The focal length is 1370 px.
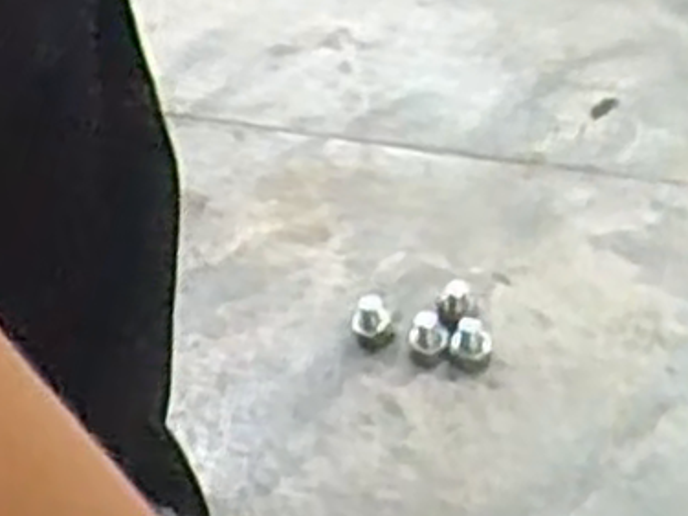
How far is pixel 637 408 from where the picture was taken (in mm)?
446

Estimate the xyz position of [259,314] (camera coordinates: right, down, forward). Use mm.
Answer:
(-31, 21, 502)

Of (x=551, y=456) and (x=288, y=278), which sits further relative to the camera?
(x=288, y=278)

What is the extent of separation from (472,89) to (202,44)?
0.414ft

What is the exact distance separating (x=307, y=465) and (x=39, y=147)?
147mm

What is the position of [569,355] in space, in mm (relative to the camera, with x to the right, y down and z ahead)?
(77, 33, 464)

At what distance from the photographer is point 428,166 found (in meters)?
0.54

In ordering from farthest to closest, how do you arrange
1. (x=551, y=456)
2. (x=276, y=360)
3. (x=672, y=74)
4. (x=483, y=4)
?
(x=483, y=4)
(x=672, y=74)
(x=276, y=360)
(x=551, y=456)

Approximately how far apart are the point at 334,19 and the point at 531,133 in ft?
0.39

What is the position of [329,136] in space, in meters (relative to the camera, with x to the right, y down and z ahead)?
(-0.006, -0.050, 0.562)

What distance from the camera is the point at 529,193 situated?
20.56 inches

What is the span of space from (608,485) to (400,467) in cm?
6.7

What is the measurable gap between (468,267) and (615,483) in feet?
0.35

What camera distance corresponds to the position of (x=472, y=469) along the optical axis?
437 mm

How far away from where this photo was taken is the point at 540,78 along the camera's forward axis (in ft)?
1.86

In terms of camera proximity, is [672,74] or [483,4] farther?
[483,4]

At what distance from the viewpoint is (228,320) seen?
0.50 metres

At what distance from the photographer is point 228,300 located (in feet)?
1.66

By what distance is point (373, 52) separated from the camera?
0.60 metres

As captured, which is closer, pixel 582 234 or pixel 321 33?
pixel 582 234

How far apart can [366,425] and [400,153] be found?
0.14 metres

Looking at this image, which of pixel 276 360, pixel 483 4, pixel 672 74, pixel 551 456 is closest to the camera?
pixel 551 456

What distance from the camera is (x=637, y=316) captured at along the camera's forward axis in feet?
1.55
